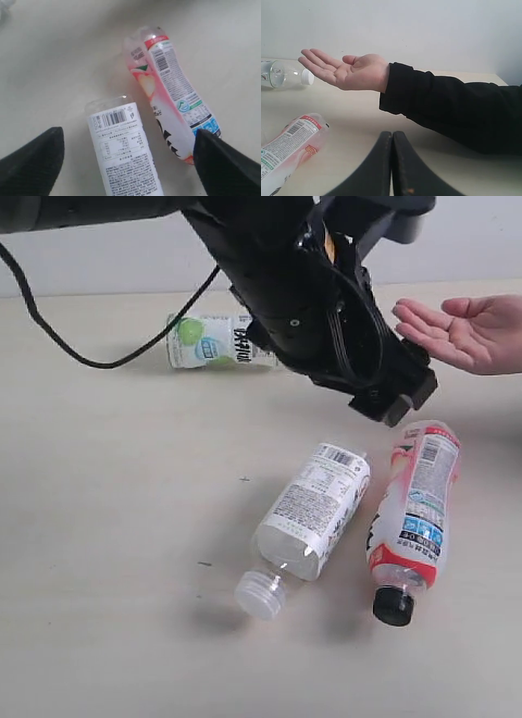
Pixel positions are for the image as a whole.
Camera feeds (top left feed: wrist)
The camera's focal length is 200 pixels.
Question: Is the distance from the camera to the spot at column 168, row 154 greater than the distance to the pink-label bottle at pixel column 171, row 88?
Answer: yep

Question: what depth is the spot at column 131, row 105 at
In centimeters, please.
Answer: 22.6

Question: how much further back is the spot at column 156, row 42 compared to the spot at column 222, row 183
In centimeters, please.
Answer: 14.4

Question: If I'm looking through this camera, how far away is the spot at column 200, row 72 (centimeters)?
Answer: 29.6

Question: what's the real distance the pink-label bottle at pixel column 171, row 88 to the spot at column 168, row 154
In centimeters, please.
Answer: 10.2

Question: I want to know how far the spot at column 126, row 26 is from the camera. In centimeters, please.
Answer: 30.4

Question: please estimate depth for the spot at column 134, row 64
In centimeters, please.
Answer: 24.0

